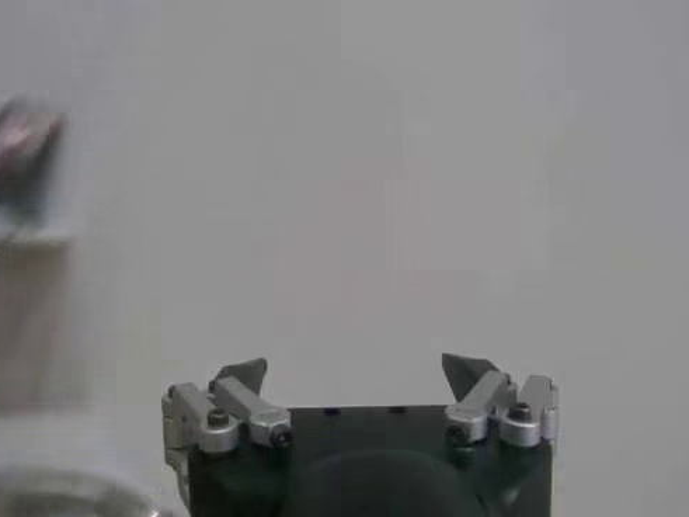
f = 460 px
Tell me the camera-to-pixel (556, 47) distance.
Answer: Looks like 41.7 cm.
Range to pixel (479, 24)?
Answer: Roughly 44.3 cm from the viewpoint.
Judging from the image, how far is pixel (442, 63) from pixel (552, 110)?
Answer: Approximately 11.1 cm.
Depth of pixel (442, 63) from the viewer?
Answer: 44.5 cm or so.
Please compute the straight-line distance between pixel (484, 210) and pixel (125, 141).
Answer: About 36.1 cm apart.
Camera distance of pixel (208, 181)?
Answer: Close to 46.2 cm.
